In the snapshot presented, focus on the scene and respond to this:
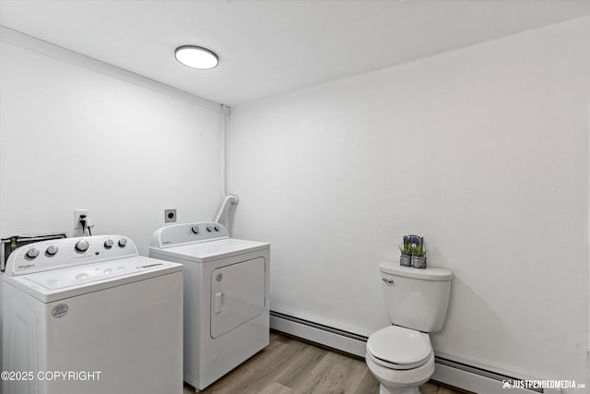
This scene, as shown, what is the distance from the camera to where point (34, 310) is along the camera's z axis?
1177 millimetres

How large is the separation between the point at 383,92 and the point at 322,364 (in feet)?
6.71

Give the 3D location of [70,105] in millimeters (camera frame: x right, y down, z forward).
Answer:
(-1463, -595, 1815)

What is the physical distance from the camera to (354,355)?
6.94 feet

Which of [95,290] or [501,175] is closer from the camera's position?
[95,290]

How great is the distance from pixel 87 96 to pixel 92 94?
0.04m

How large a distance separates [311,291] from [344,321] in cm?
36

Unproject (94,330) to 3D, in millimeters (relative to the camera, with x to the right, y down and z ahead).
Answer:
(-895, 597, 1243)

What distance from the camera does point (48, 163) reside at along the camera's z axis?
67.9 inches

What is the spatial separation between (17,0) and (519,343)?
3239 millimetres

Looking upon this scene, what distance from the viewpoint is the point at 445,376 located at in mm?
1787

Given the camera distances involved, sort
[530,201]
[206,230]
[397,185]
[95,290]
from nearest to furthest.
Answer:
[95,290] < [530,201] < [397,185] < [206,230]

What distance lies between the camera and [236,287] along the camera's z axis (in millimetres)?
1943

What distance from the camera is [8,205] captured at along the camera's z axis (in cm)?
158

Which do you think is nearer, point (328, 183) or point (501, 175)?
point (501, 175)

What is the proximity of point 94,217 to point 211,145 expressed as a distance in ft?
4.01

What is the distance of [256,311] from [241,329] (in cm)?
18

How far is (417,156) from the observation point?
194cm

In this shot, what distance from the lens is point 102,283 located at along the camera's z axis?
50.2 inches

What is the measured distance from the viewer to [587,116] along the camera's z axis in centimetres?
148

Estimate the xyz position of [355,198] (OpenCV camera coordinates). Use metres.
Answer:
(0.47, 0.01, 2.18)

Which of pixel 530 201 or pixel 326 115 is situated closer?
pixel 530 201

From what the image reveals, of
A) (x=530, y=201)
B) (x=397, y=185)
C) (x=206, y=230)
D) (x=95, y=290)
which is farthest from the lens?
(x=206, y=230)
